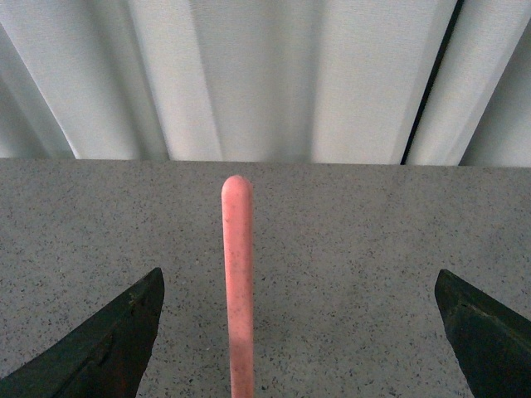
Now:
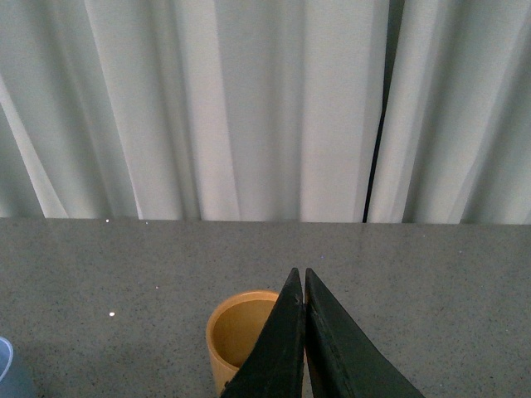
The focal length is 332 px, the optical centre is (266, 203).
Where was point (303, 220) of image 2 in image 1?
[316, 161]
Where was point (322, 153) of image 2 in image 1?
[355, 56]
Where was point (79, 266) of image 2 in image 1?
out of view
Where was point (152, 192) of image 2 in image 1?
[85, 122]
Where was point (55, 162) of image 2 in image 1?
out of view
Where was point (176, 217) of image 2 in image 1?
[129, 156]
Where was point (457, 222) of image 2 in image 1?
out of view
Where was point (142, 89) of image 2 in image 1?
out of view
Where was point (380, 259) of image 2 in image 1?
[435, 231]
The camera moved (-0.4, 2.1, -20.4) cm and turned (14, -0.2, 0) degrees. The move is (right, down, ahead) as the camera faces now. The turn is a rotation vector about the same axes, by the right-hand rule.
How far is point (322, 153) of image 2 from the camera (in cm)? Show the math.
Same point in image 1: (355, 56)
Lens distortion: small
Corrected for the turn = (355, 56) rotated by (-14, 0.2, 0) degrees = (350, 145)
Shift in x = 350 − 322 = 28 px
Pixels from centre = 350 − 266 = 84 px
Depth = (focal length × move right − pixels from centre × move ahead) ÷ shift = (332 × (-0.4) − 84 × (-20.4)) ÷ 28 = (-132.8 − (-1713.6)) ÷ 28 = 1580.8 ÷ 28 = 56.5 cm
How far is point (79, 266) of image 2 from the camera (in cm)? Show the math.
Same point in image 1: out of view, so can't triangulate
Estimated depth ≈ 52.6 cm
